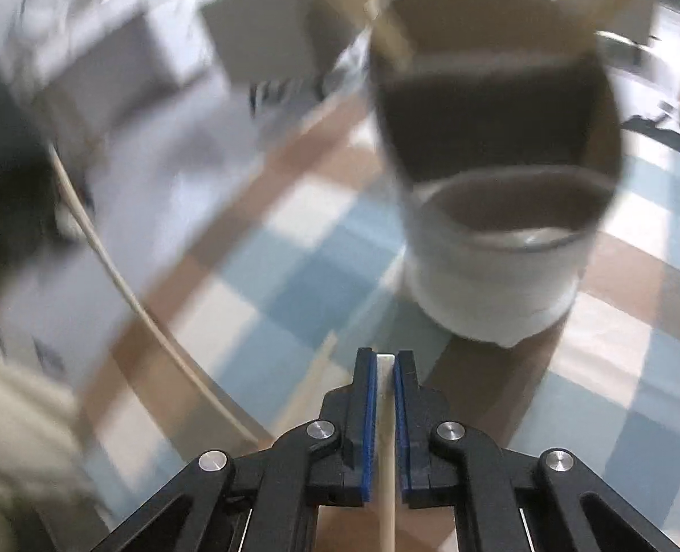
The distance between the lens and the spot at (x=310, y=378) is 21.9cm.
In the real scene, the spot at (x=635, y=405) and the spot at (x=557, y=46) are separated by 21.1cm, point to point.
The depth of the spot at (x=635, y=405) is 14.7cm.
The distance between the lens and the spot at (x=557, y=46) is 11.8cm.
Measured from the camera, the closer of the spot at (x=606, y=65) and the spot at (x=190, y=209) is the spot at (x=606, y=65).
